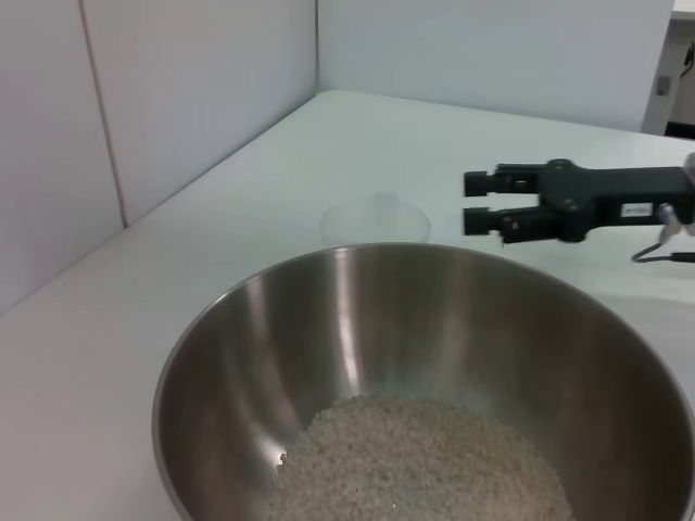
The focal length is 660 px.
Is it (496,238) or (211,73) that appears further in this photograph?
(211,73)

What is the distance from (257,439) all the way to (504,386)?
0.139 m

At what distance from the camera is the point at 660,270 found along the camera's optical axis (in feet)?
1.667

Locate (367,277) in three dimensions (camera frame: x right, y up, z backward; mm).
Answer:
(16, -8, -374)

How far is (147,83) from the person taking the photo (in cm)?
54.2

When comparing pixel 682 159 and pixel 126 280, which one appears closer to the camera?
pixel 126 280

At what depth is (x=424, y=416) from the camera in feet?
1.233

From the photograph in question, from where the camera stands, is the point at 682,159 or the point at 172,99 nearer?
the point at 172,99

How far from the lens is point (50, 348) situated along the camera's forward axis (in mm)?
434

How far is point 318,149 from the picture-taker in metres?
0.699

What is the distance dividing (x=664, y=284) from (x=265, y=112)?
445 millimetres

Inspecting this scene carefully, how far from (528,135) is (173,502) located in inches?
24.16

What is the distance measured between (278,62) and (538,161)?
30.2 cm

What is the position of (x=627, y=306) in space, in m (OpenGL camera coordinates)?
(0.202, -0.031, -0.470)

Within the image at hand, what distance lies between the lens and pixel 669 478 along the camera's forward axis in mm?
271

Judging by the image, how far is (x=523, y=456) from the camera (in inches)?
13.81

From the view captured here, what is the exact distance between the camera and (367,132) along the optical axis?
2.415 feet

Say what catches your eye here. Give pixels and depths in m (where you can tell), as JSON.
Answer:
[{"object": "wall", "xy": [163, 98], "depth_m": 0.566}, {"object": "bowl", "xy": [434, 325], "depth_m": 0.382}, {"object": "clear grain cup", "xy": [374, 223]}]
